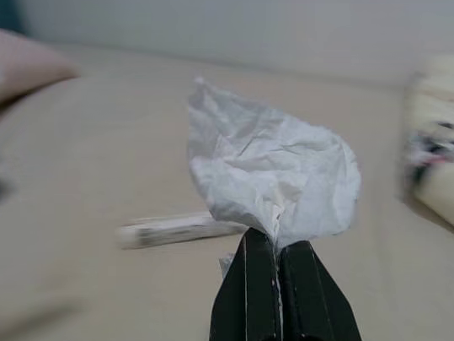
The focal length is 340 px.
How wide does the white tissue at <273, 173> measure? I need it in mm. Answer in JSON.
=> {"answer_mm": 68}
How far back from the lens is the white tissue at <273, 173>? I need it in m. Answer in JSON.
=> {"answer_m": 0.126}
